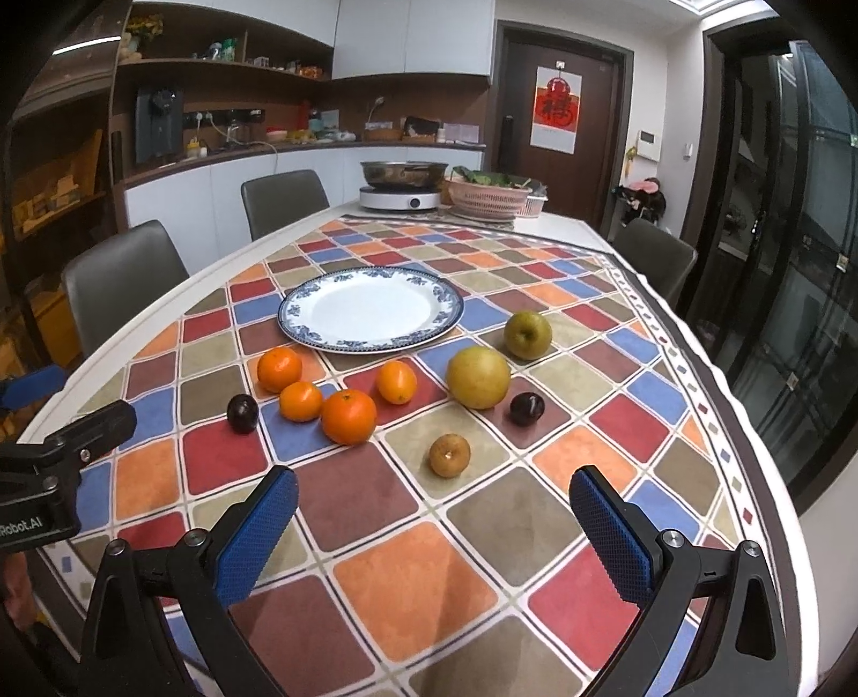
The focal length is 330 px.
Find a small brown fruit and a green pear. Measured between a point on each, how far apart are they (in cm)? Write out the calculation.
Small brown fruit: at (449, 455), depth ≈ 20.3 cm
Green pear: at (527, 335), depth ≈ 30.6 cm
Difference in the image plane ≈ 11.7 cm
Depth difference = 30.6 - 20.3 = 10.3 cm
Straight-line distance = √(difference in the image plane² + depth difference²) = √(11.7² + 10.3²) = 15.6 cm
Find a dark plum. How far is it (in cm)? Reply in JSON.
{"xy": [243, 413], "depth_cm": 21.9}
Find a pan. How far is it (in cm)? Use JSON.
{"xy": [404, 172], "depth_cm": 77.3}
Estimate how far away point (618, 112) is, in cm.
153.3
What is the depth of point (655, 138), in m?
1.490
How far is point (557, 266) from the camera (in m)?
0.585
